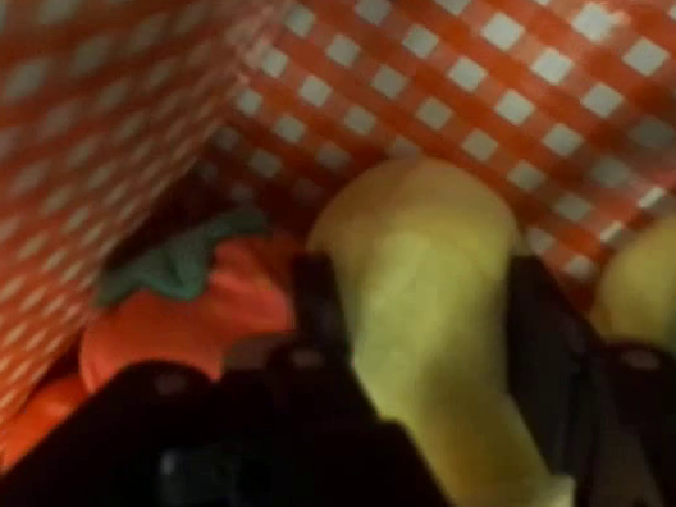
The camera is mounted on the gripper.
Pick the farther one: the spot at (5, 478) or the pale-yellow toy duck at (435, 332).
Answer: The pale-yellow toy duck at (435, 332).
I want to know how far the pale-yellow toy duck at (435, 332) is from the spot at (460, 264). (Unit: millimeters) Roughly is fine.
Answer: 13 mm.
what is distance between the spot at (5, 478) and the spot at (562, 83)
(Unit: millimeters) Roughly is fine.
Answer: 121 mm.
